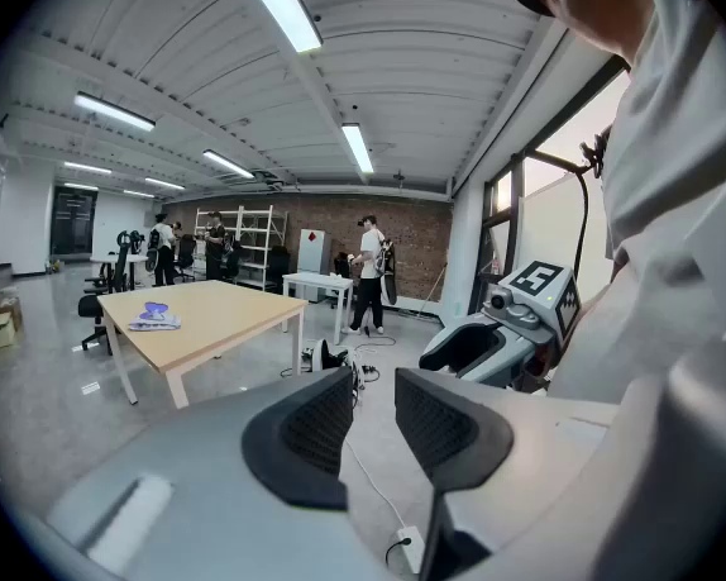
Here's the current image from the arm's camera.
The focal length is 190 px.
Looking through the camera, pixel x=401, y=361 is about 2.22m away.
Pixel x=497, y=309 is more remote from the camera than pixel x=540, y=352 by 0.05m.
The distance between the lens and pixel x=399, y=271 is 4.24m.
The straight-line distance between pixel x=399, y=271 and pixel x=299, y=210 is 2.97m.
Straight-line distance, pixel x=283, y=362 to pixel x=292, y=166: 4.05m.
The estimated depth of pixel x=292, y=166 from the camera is 3.68m.
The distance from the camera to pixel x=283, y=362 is 1.87m.
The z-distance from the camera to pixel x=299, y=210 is 4.54m.
